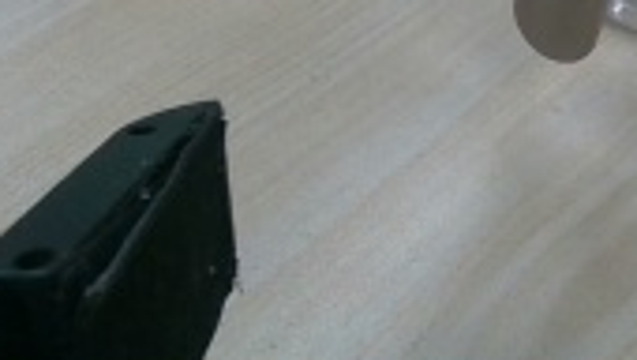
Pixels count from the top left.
Q1. Which object has the greater depth, pixel <110, 208> or pixel <339, 215>?
A1. pixel <339, 215>

Q2. For this image, determine the depth of pixel <151, 316>. Report lengths in inches.
A2. about 3 inches

Q3. Pixel <560, 234> — depth, in inches?
A3. about 6 inches

Q4. How far away from the viewer does pixel <395, 129> sit, in inches?
A4. about 7 inches

Q5. Say the depth of pixel <282, 140>. Report lengths in inches.
A5. about 7 inches

Q6. Can you measure pixel <151, 316> to pixel <395, 129>, in inches?
A6. about 4 inches

